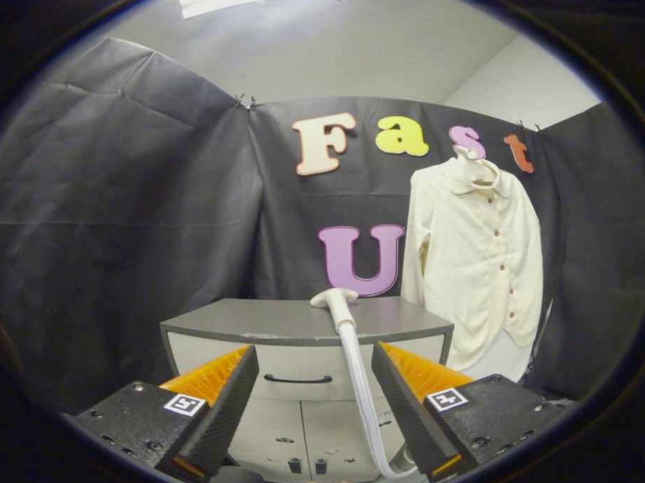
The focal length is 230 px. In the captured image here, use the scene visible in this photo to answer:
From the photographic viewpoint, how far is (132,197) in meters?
0.416

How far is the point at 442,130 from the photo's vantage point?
894 millimetres

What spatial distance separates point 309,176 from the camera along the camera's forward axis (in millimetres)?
883

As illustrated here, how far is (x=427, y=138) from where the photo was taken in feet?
2.904

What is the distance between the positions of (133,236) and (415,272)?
0.685 meters

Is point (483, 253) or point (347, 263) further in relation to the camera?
point (347, 263)

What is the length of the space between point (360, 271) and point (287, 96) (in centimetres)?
107.4

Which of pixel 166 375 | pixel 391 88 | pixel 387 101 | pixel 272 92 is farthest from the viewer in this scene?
pixel 391 88

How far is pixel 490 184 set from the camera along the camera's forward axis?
523 millimetres

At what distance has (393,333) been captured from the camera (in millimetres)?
309

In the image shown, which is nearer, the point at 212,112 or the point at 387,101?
the point at 212,112

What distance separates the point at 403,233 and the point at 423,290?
360 mm

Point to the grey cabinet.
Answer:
[305, 322]

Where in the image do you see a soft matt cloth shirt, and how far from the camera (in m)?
(475,264), 0.464 m

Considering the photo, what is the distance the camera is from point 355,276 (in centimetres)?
84.0

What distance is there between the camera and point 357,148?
884mm

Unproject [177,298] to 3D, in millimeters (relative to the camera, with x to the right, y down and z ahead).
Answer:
(-393, 171, 523)

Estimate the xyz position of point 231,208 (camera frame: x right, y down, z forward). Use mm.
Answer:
(-304, -130, 729)

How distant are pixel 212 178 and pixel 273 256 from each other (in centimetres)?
38.9
